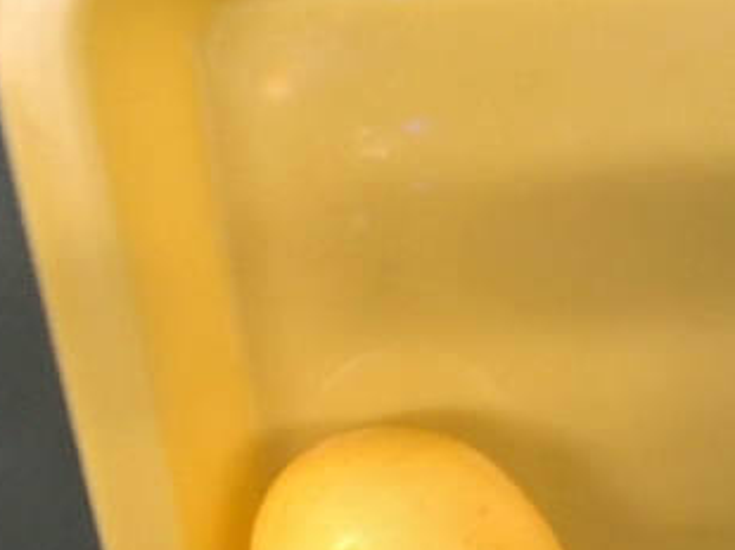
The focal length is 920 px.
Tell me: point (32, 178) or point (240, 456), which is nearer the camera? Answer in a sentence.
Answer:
Out of point (32, 178) and point (240, 456), closest to the camera is point (32, 178).
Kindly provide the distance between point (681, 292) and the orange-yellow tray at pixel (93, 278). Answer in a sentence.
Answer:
Point (681, 292) and the orange-yellow tray at pixel (93, 278) are 11.2 centimetres apart.
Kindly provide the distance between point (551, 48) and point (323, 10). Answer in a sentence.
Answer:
As the crow flies, point (551, 48) to point (323, 10) is 4.3 centimetres.
